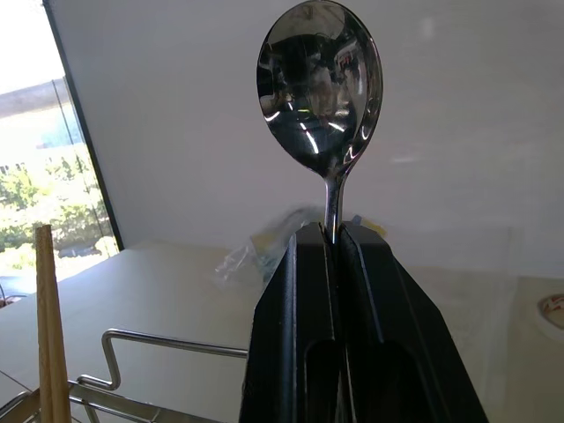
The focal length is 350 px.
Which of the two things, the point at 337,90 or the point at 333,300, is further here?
the point at 337,90

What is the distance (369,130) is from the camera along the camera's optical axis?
0.108 metres

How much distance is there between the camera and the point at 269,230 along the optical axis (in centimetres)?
57.6

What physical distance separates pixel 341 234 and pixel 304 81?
5.0 cm

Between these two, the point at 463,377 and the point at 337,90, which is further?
the point at 337,90

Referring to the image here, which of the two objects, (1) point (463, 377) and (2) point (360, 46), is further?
(2) point (360, 46)

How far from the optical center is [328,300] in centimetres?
6.3

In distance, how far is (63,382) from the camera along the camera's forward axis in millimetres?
182

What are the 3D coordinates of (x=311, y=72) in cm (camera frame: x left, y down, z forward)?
(-1.1, -4.3, 10.8)

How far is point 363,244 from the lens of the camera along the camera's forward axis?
0.078 m

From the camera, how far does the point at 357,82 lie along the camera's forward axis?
4.16 inches

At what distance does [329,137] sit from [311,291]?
0.194ft

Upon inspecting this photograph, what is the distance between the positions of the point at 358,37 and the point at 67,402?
0.218 meters

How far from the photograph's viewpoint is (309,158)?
11.2 cm

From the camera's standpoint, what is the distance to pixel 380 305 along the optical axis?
63 mm

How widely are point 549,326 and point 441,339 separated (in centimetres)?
41.4

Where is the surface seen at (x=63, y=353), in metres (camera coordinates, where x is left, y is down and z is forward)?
(0.118, 0.078, 0.188)

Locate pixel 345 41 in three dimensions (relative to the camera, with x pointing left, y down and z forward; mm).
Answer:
(-21, -52, 105)

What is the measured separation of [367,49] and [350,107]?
1.8 centimetres

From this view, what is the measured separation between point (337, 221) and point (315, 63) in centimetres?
5.0

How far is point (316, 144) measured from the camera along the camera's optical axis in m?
0.111
